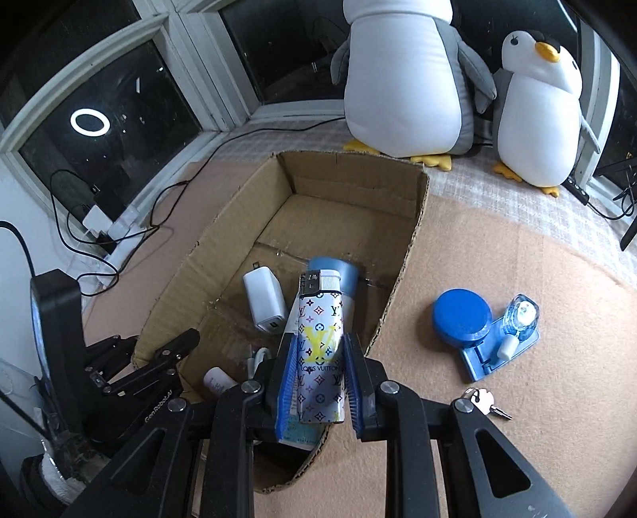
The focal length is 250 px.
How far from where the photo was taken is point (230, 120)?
1.548 ft

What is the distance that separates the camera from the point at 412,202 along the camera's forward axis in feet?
0.693

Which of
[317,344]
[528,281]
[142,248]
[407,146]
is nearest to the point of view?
[317,344]

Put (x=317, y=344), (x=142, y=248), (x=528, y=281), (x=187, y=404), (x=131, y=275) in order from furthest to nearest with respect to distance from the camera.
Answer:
(x=142, y=248)
(x=131, y=275)
(x=528, y=281)
(x=317, y=344)
(x=187, y=404)

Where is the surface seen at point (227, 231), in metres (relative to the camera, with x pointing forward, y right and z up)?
(0.223, -0.089, 0.043)

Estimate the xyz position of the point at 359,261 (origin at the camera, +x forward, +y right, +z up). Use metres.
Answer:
(0.216, 0.035, 0.013)

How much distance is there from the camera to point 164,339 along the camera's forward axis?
0.613ft

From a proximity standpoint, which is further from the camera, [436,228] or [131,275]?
[131,275]

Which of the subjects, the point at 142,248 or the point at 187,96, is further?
the point at 187,96

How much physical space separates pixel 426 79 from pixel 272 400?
299 mm

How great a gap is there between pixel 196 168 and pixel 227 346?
390 mm

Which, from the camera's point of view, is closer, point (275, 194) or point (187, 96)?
point (275, 194)

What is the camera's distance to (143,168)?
396mm

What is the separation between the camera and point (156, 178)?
41.8 cm

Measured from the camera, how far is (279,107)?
442 millimetres

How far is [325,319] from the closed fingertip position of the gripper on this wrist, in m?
0.022

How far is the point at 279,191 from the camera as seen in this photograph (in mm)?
265

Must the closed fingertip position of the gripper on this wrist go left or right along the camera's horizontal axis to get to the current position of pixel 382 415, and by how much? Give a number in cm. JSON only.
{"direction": "right", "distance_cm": 1.9}

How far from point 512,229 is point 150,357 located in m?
0.374

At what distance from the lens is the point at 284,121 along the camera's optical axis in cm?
43.1

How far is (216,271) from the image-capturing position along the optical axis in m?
0.225

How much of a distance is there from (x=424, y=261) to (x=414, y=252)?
0.046 feet

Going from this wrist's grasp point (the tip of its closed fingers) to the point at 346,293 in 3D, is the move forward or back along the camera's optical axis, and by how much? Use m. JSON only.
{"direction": "forward", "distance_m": 0.052}

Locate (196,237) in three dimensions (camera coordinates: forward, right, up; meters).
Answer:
(0.304, -0.169, 0.053)

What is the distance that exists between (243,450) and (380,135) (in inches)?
12.52

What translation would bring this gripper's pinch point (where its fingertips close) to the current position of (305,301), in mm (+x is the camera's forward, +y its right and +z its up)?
(-10, -8, 24)

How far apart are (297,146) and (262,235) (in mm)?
199
